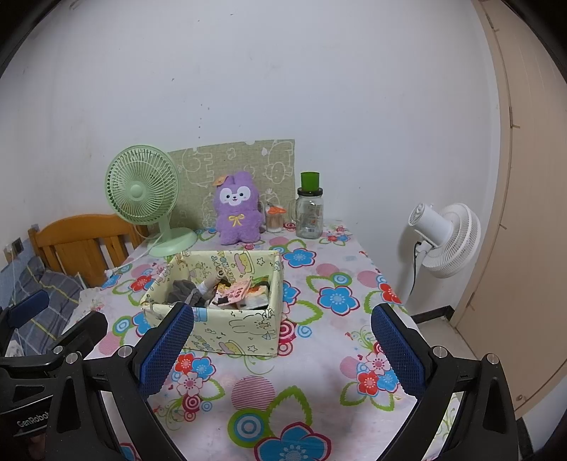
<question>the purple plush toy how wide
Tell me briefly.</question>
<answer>It measures about 12.3 cm.</answer>
